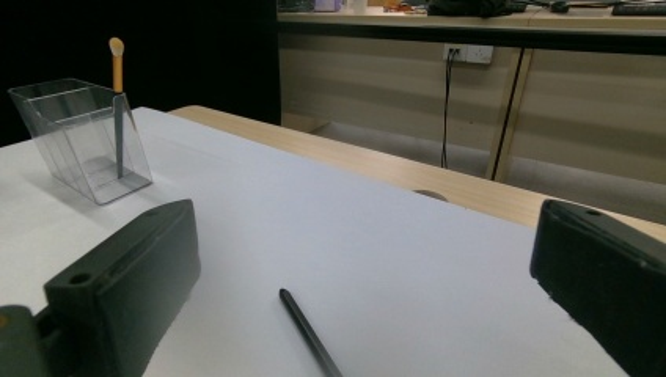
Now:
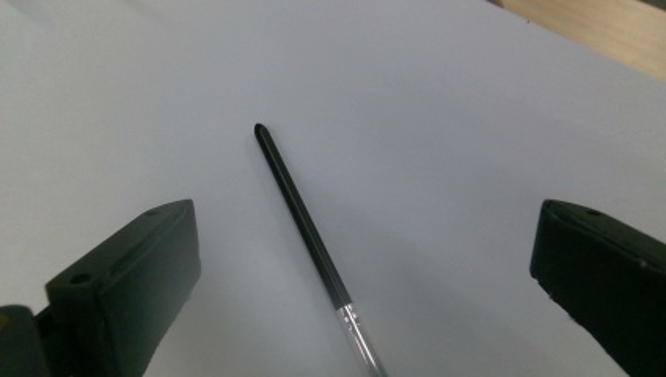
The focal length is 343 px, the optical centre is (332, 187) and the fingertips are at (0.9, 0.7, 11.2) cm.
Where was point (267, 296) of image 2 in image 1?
out of view
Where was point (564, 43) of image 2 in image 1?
[494, 219]
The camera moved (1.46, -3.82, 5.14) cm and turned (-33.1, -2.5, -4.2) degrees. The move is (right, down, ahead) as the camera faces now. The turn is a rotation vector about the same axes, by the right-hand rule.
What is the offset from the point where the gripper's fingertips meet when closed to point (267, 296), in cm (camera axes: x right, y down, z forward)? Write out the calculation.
In image 1: out of view, so can't triangulate
Estimated depth ~ 14.4 cm
Right of the camera = (x - centre x) * depth / focal length = (267 - 332) * 14.4 / 343 = -2.7 cm
Down from the camera = (y - centre y) * depth / focal length = (296 - 187) * 14.4 / 343 = 4.6 cm
From the fingertips = (right, down, depth) - fingertips = (-2.7, 4.6, 14.4) - (0.9, 0.7, 11.2) = (-3.6, 3.9, 3.2) cm
Would closing now pinch that exact spot? no
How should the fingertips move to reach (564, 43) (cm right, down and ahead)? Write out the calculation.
In image 1: (494, 219)
Lens distortion: small
Corrected for the turn = (494, 219) rotated by (33.1, 2.5, 4.2) degrees = (538, 20)
Disparity in x = 538 - 564 = -26 px
Pixels from centre = 538 - 332 = 206 px
Depth = (focal length * move right - pixels from centre * move ahead) / disparity = (343 * 1.46 - 206 * 5.14) / (-26) = (500.78 - 1058.84) / (-26) = -558.06 / (-26) = 21.5 cm
Right of the camera ~ 14.8 cm
Down from the camera ~ -9.2 cm
From the fingertips = (right, down, depth) - fingertips = (14.8, -9.2, 21.5) - (0.9, 0.7, 11.2) = (13.9, -9.9, 10.3) cm
Would closing now pinch that exact spot? no
